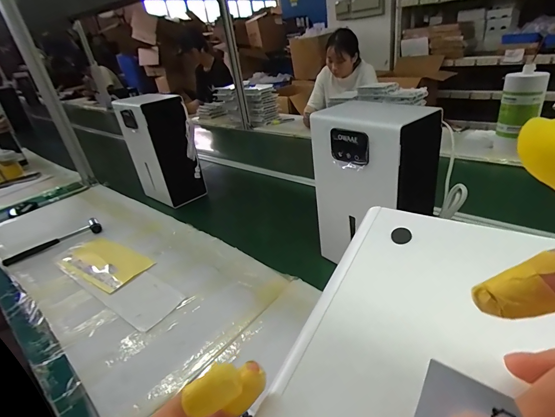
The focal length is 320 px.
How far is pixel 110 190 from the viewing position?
1327 millimetres

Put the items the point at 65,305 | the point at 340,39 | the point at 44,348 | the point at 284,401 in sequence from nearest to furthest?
the point at 284,401, the point at 44,348, the point at 65,305, the point at 340,39

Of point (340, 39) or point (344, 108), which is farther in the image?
point (340, 39)

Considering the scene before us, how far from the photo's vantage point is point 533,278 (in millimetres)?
69

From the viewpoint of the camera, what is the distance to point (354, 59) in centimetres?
174.4

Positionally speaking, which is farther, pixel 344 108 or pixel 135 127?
pixel 135 127

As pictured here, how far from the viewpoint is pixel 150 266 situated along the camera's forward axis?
83.3cm

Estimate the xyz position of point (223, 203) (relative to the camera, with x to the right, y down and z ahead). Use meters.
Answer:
(-0.194, -0.018, 1.210)

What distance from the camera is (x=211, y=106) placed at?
2.432 m

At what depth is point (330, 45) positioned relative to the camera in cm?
167.9

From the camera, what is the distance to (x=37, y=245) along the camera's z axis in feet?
3.338

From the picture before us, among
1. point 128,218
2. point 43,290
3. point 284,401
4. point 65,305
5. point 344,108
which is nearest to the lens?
point 284,401

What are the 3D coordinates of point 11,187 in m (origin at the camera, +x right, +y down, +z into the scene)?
(-1.210, -0.097, 1.590)

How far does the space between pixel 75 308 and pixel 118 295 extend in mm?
89

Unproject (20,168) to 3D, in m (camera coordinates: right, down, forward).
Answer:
(-1.305, -0.207, 1.771)

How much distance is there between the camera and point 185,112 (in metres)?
1.060

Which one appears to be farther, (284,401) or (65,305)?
(65,305)

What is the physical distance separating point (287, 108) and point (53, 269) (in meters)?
1.629

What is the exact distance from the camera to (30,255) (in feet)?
3.269

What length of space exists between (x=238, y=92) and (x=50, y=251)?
1.285 m

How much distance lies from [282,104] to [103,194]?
4.040ft

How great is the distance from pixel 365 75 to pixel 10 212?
5.982ft

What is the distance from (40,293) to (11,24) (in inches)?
53.05
